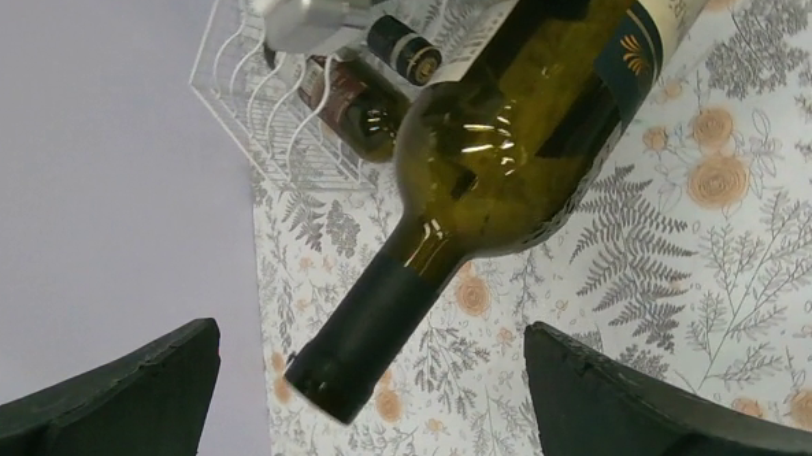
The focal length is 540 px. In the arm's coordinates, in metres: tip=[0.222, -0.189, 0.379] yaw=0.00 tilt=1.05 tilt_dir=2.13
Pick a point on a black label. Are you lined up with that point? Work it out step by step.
Black label: at (630, 59)
Going straight down, the gripper lands at: (685, 280)
Offset right in the image ≈ 0.040 m (as if seen from straight overhead; perspective puts the point's pixel left of the landing spot)
Offset up in the image ≈ 0.091 m
Image right, in the arm's axes = (cos(yaw), sin(yaw)) = (cos(0.00), sin(0.00)) = (1.000, 0.000)
Image up, in the arm's axes = (-sin(yaw), cos(yaw)) = (0.000, 1.000)
Move = offset right × image right + offset up × image up = 0.040 × (1.000, 0.000) + 0.091 × (0.000, 1.000) = (0.040, 0.091) m
New position = tip + move = (0.222, -0.189) + (0.040, 0.091) = (0.262, -0.098) m
Length of the move = √(0.040² + 0.091²) = 0.099 m
Lined up (within 0.02 m)? 0.099 ≥ 0.02, so no
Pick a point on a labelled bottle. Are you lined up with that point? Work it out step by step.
Labelled bottle: at (363, 110)
Going straight down, the gripper lands at: (685, 280)
Offset right in the image ≈ -0.249 m
Offset up in the image ≈ 0.151 m
Image right, in the arm's axes = (cos(yaw), sin(yaw)) = (cos(0.00), sin(0.00)) = (1.000, 0.000)
Image up, in the arm's axes = (-sin(yaw), cos(yaw)) = (0.000, 1.000)
Move = offset right × image right + offset up × image up = -0.249 × (1.000, 0.000) + 0.151 × (0.000, 1.000) = (-0.249, 0.151) m
New position = tip + move = (0.222, -0.189) + (-0.249, 0.151) = (-0.027, -0.038) m
Length of the move = √((-0.249)² + 0.151²) = 0.291 m
Lined up (within 0.02 m)? 0.291 ≥ 0.02, so no
